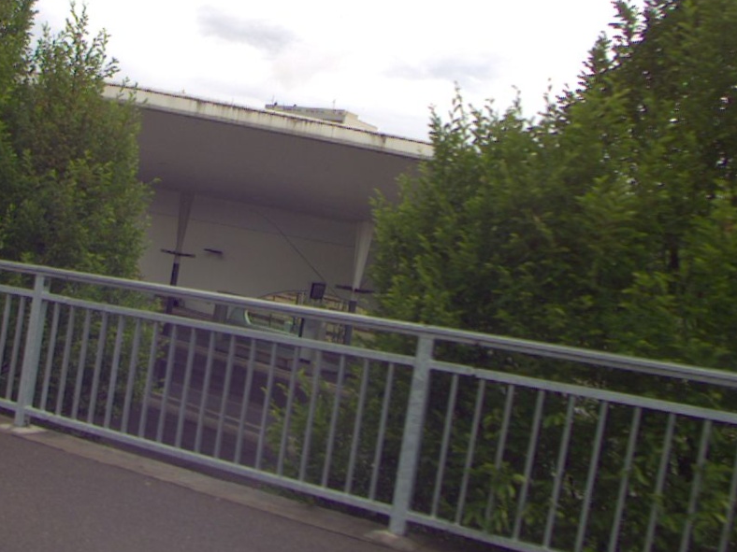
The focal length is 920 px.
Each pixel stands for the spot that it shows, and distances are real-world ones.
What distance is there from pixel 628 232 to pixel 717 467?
102cm

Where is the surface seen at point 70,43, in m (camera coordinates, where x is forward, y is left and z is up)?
(7.52, 2.52, 1.91)

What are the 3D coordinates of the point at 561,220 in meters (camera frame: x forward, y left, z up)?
(4.68, -0.89, 0.25)

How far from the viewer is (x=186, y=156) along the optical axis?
17.6 m

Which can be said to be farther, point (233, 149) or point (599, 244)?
point (233, 149)

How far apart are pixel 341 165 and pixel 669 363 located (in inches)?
535

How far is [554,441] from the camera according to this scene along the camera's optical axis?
4.53 meters

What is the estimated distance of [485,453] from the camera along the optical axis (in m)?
4.48

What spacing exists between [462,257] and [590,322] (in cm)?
72

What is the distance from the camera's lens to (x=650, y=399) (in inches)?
168

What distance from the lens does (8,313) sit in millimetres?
5691

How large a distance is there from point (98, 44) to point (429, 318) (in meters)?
4.15

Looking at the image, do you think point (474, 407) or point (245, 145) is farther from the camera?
point (245, 145)

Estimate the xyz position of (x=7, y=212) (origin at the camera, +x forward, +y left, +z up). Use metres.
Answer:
(6.74, 2.78, 0.47)

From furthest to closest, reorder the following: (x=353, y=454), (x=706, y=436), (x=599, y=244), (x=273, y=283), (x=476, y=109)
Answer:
(x=273, y=283) > (x=353, y=454) > (x=476, y=109) > (x=599, y=244) > (x=706, y=436)

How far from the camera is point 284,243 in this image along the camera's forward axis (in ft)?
173

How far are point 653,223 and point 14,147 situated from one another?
4.62 m

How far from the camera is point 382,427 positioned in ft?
17.6

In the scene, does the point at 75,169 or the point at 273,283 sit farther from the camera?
the point at 273,283

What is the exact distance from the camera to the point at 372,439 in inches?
206

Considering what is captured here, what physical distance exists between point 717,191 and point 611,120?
0.58 meters

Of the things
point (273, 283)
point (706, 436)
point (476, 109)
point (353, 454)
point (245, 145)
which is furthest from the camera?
point (273, 283)

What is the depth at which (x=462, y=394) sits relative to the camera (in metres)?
4.69
